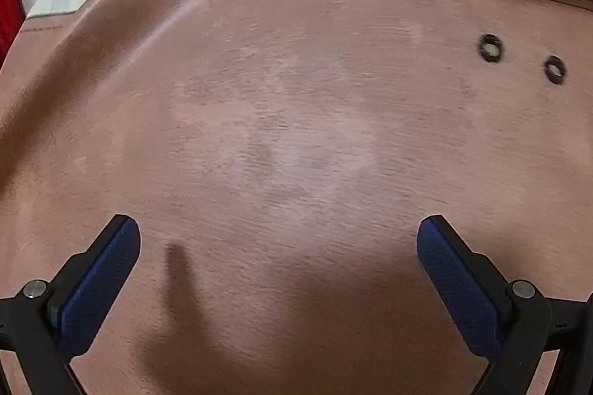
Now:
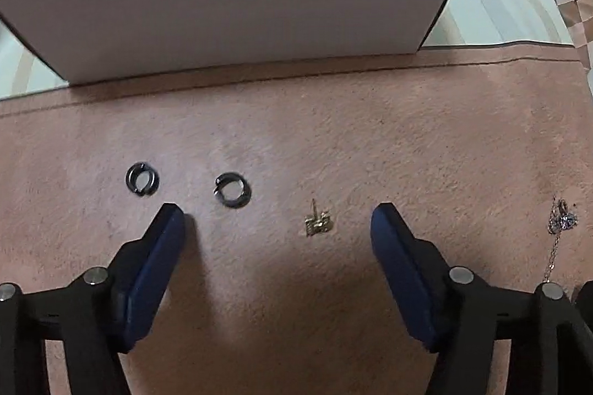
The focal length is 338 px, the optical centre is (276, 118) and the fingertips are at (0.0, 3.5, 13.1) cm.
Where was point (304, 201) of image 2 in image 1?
[591, 89]
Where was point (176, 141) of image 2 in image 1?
[506, 26]
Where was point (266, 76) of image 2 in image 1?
out of view
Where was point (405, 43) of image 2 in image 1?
out of view
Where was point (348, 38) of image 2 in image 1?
out of view
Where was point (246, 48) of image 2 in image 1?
out of view
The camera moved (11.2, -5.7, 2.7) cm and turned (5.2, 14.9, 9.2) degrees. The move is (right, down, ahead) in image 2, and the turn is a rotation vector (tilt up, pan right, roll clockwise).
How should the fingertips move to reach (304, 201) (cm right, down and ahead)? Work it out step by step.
Same point in image 1: (591, 89)
Lens distortion: too large to triangulate
Estimated depth: about 12.7 cm
Right of the camera = (x - centre x) * depth / focal length = (304 - 276) * 12.7 / 338 = 1.1 cm
Down from the camera = (y - centre y) * depth / focal length = (201 - 118) * 12.7 / 338 = 3.1 cm
From the fingertips = (right, down, depth) - fingertips = (1.1, 3.1, 12.7) - (0.0, 3.5, 13.1) = (1.1, -0.4, -0.4) cm
Between the fingers? yes
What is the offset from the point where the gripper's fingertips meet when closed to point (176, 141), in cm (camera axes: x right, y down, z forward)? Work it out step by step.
Same point in image 1: (506, 26)
Lens distortion: too large to triangulate
Estimated depth: about 13.8 cm
Right of the camera = (x - centre x) * depth / focal length = (176 - 276) * 13.8 / 338 = -4.1 cm
Down from the camera = (y - centre y) * depth / focal length = (141 - 118) * 13.8 / 338 = 0.9 cm
From the fingertips = (right, down, depth) - fingertips = (-4.1, 0.9, 13.8) - (0.0, 3.5, 13.1) = (-4.1, -2.6, 0.7) cm
Between the fingers? no
